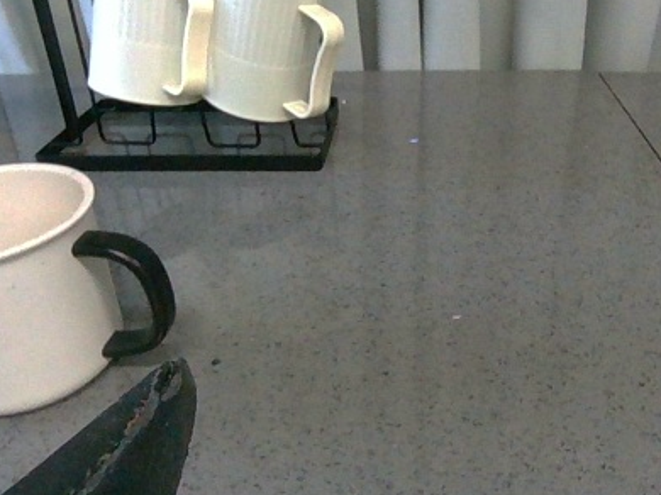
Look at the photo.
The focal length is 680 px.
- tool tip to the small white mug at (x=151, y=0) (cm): 43.1
